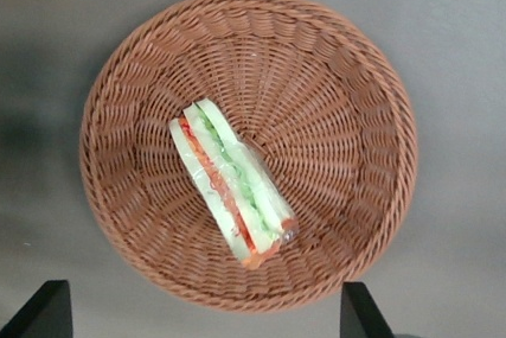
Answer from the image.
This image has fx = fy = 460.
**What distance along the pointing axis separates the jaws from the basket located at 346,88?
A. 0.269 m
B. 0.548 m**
A.

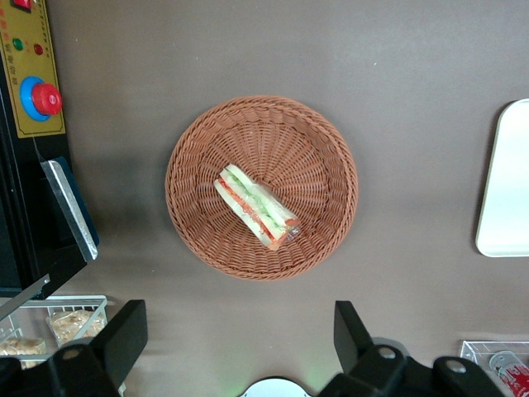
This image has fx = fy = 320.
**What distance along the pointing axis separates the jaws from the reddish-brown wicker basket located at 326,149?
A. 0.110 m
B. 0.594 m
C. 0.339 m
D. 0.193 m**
C.

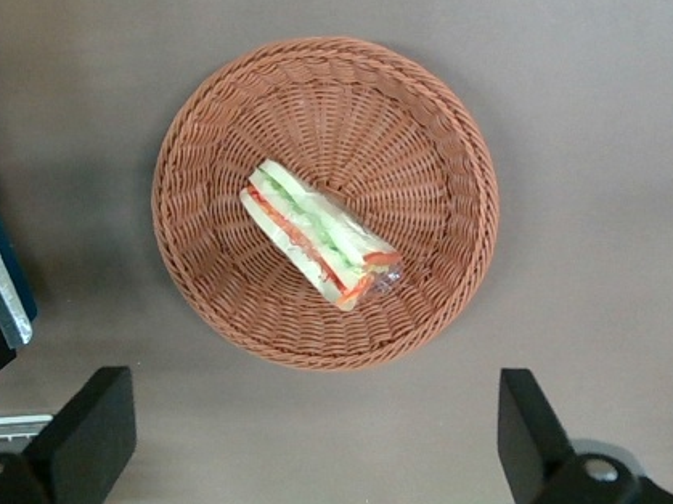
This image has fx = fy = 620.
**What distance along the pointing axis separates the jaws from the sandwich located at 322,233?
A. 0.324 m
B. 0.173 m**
A.

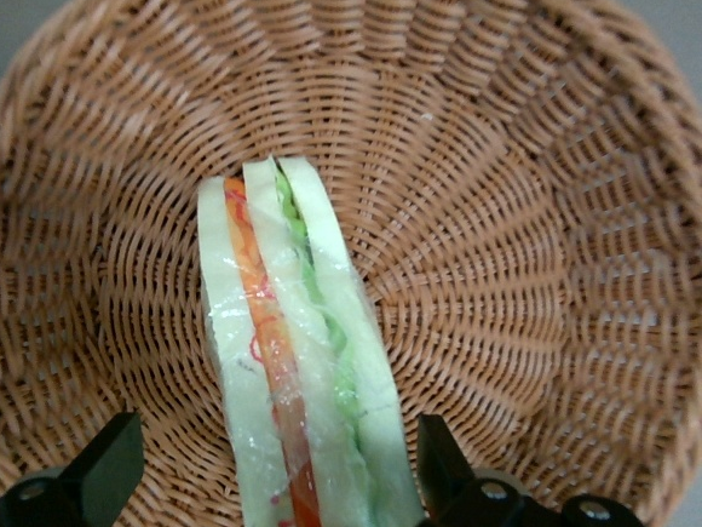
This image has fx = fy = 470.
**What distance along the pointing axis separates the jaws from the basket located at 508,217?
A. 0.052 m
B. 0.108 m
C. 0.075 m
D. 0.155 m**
A.

